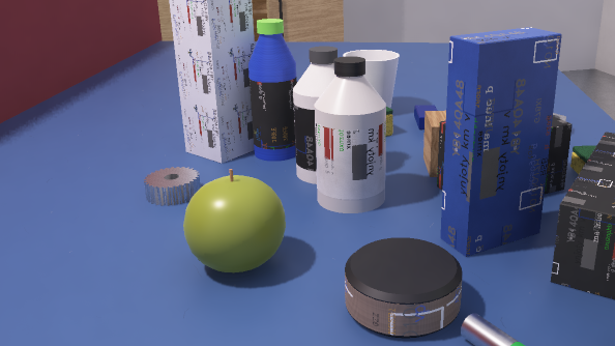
- From where this photo was taken, how far away is the point at [8, 265]? Round it.
- 53 cm
- Length of the straight line joining the gear at [172, 185] and the bottle at [272, 93]? Round it.
- 16 cm
- Please compute the straight-line distance between the point at [573, 202] and the point at [215, 308]. Round it.
- 28 cm
- what depth is the bottle at [272, 93] at
Round it.
- 69 cm
- Which is nearest the camera out of the point at [477, 192] and the gear at [172, 185]?
- the point at [477, 192]
- Find the distance between the point at [195, 67] and the camera. Round it.
- 70 cm
- Could you work out the distance between the point at [477, 192] and the point at [8, 265]? Round it.
- 39 cm
